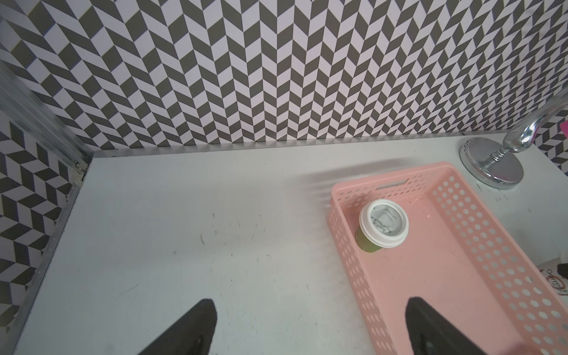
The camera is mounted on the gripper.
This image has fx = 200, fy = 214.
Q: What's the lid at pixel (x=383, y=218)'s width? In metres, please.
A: About 0.071 metres
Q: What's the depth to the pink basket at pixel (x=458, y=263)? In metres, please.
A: About 0.363 metres
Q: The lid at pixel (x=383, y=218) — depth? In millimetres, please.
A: About 310 millimetres
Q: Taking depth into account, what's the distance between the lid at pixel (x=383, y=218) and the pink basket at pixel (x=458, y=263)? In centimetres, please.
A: About 18.7 centimetres
